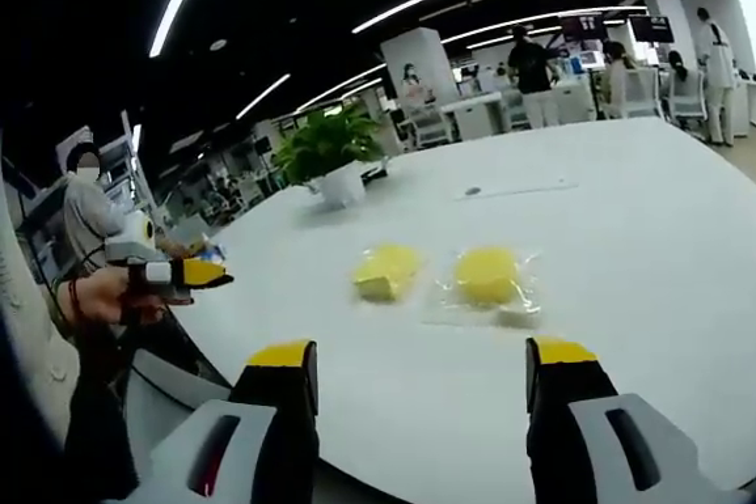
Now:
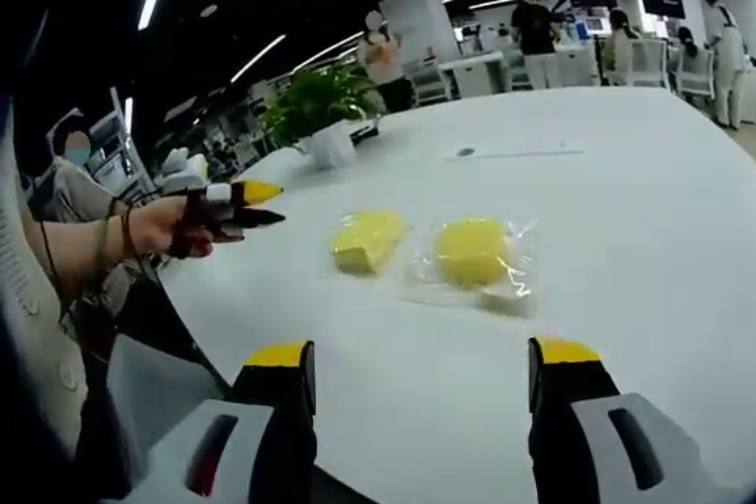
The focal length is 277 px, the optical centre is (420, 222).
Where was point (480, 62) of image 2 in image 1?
[479, 103]
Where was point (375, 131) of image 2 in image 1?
[383, 172]
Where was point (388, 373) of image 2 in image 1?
[416, 385]
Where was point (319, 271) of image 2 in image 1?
[342, 300]
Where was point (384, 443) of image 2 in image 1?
[416, 447]
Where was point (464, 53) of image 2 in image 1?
[463, 93]
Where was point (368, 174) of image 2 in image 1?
[381, 213]
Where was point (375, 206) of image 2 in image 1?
[391, 242]
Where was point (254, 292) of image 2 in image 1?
[275, 320]
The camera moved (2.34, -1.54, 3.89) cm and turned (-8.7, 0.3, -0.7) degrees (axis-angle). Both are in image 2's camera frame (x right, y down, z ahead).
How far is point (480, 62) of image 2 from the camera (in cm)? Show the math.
Same point in image 1: (479, 103)
Lens distortion: too large to triangulate
Depth by eye ≈ 272.7 cm
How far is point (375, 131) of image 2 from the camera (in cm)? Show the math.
Same point in image 1: (383, 172)
Lens distortion: small
Without the rotation = (383, 172) rotated by (8.7, -0.3, 0.7) degrees = (381, 126)
Shift in x = 381 - 375 = 6 px, too small to triangulate
Depth by eye ≈ 99.3 cm
